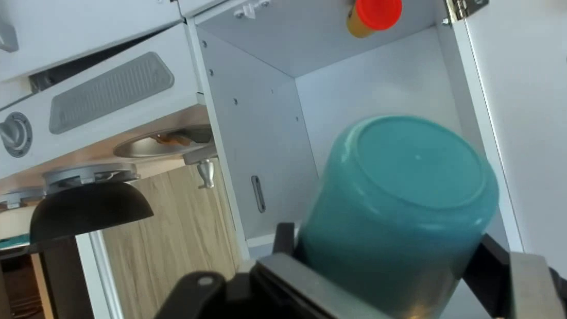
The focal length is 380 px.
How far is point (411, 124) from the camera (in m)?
0.138
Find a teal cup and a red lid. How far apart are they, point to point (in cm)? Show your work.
Teal cup: pixel (392, 230), depth ≈ 11.4 cm
Red lid: pixel (382, 18), depth ≈ 40.8 cm
Difference in the image plane ≈ 20.3 cm
Depth difference = 40.8 - 11.4 = 29.4 cm
Straight-line distance = sqrt(difference in the image plane^2 + depth difference^2) = sqrt(20.3^2 + 29.4^2) = 35.7 cm
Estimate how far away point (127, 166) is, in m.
0.603
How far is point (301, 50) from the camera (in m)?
0.543
